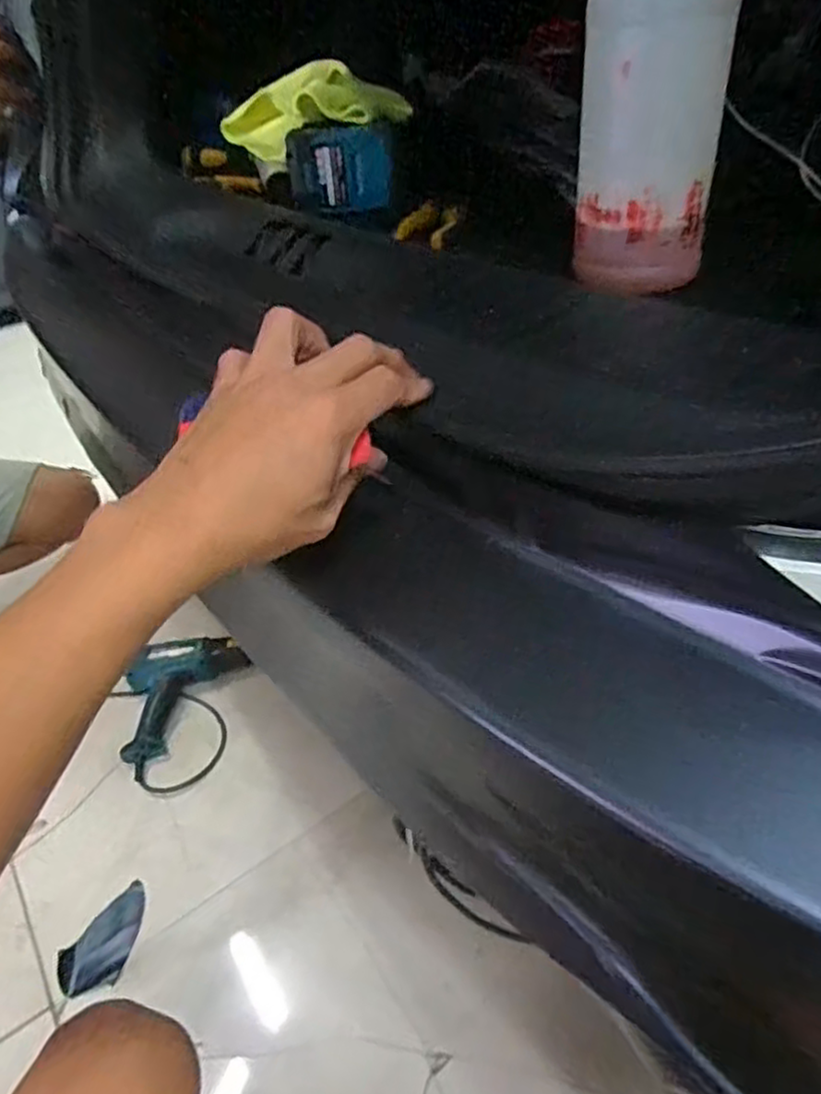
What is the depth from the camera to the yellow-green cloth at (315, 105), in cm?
75.8
